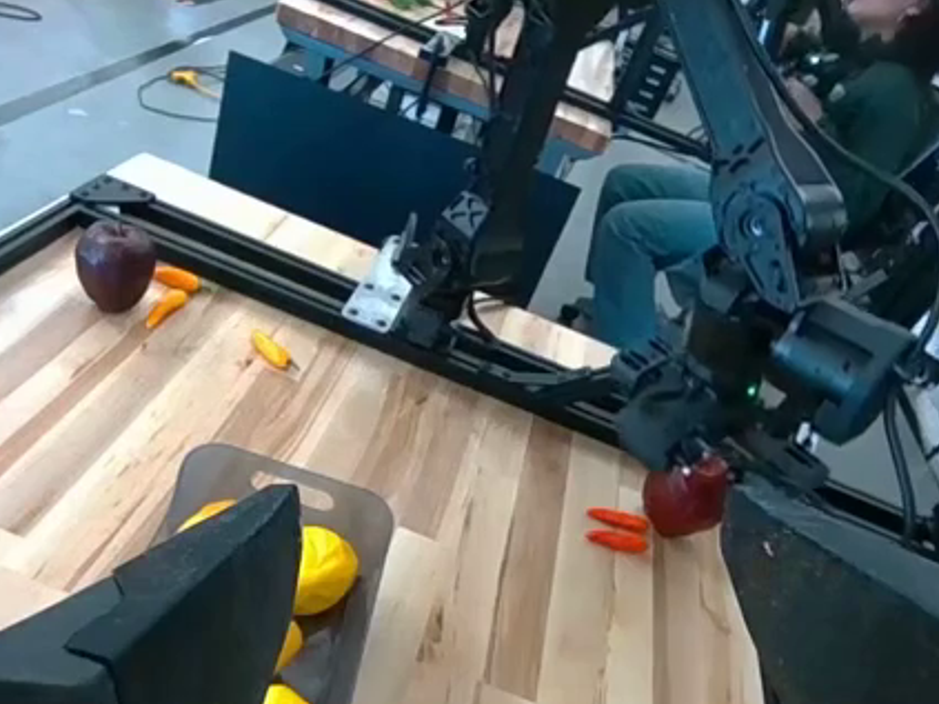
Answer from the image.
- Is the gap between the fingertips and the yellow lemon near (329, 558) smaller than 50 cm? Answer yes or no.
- Yes.
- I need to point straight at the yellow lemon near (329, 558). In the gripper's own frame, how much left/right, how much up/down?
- Left: 9.3 cm, down: 20.3 cm.
